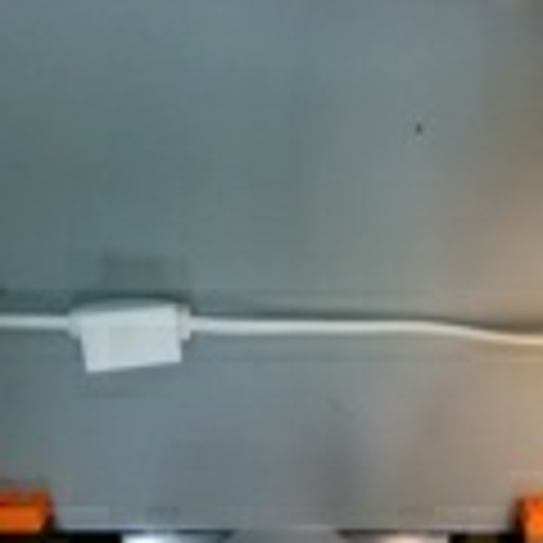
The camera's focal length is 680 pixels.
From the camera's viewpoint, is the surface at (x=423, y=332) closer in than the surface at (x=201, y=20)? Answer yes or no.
No.
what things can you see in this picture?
white cable with a boxy white piece on it, grey surface, orange parts at the bottom corners
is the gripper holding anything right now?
no, nothing that can be seen
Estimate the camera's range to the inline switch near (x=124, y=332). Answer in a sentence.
The camera is 32.2 centimeters from the inline switch near (x=124, y=332).
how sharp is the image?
pretty blurry and low-res
